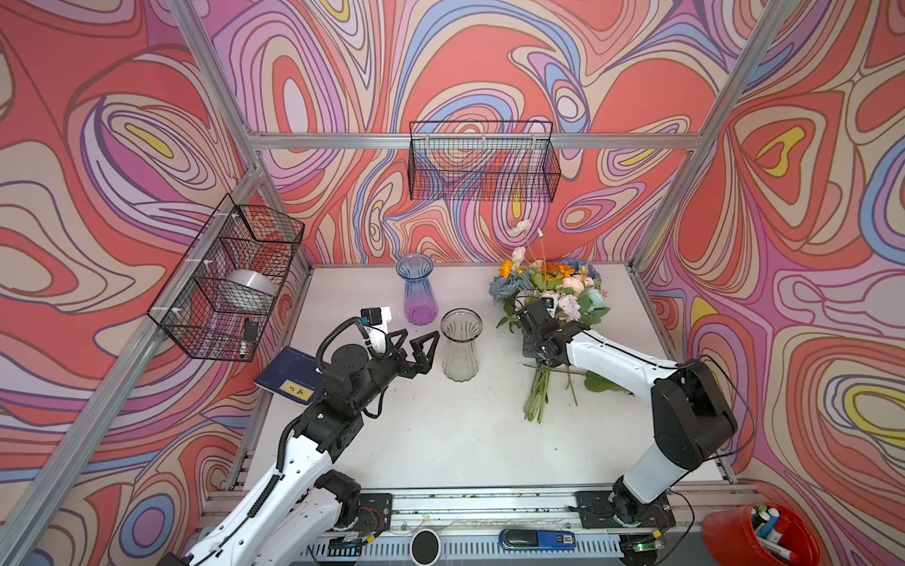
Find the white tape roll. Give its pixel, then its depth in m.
(250, 291), 0.712 m
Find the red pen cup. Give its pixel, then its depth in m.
(763, 533), 0.665 m
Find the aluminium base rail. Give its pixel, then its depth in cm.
(471, 524), 73.5 cm
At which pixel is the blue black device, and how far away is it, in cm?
(514, 539), 66.5 cm
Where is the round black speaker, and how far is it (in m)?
(425, 545), 0.663 m
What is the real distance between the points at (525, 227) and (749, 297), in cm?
56.5
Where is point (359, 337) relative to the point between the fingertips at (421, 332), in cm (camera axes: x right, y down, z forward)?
-9.8, -0.3, -11.4
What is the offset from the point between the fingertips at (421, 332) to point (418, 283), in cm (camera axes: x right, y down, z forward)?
-2.8, -11.0, 20.7
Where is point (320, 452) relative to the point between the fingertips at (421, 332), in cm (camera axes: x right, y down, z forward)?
-12.5, 15.2, -22.3
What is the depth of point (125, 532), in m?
0.571
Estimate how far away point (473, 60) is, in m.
0.820
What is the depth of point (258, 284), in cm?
74.5
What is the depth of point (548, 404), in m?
0.910
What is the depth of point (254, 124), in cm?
89.6
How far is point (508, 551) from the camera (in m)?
0.699
